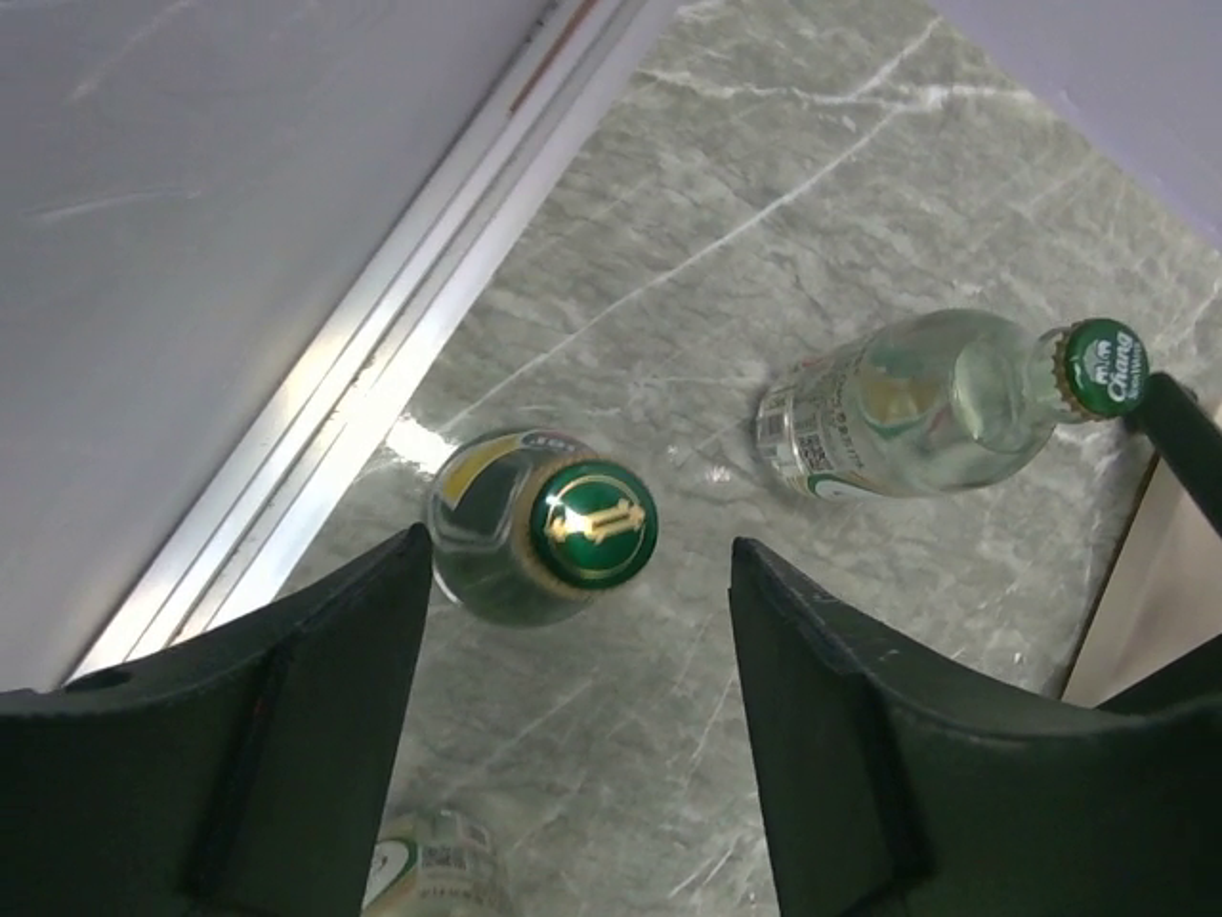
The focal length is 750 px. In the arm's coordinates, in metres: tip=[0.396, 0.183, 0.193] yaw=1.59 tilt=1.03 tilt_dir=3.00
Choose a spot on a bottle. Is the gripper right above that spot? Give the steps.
Bottle: pixel (948, 400)
Going straight down, the gripper lands at: (578, 552)
Gap right in the image ≈ 0.127 m
Gap up in the image ≈ 0.050 m
Image right, in the arm's axes = (cos(yaw), sin(yaw)) = (cos(1.59), sin(1.59)) = (-0.019, 1.000)
Image up, in the arm's axes = (-sin(yaw), cos(yaw)) = (-1.000, -0.019)
Move = gap right × image right + gap up × image up = 0.127 × (-0.019, 1.000) + 0.050 × (-1.000, -0.019) = (-0.052, 0.126) m
Target = tip + move = (0.396, 0.183) + (-0.052, 0.126) = (0.344, 0.309) m
Distance to move = √((-0.052)² + 0.126²) = 0.136 m
Lined up (within 0.02 m)? 0.136 ≥ 0.02, so no
